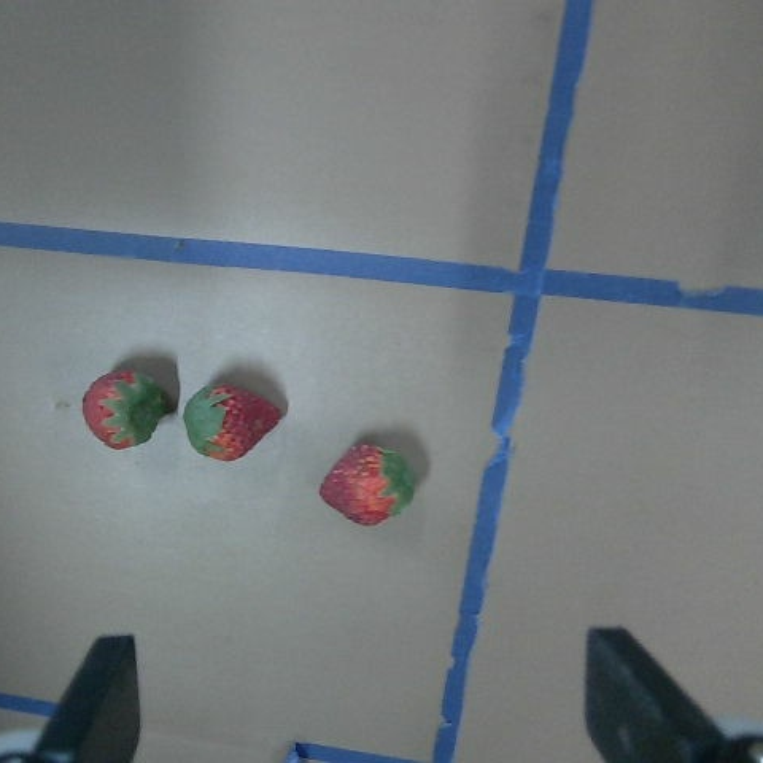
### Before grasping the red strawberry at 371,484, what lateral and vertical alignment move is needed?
To face the red strawberry at 371,484 head-on, the hand should translate 1.3 centimeters right and 0.6 centimeters up.

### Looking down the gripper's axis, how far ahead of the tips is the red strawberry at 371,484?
Depth-wise, along the approach, the red strawberry at 371,484 lies in front of the fingers by 12.4 centimeters.

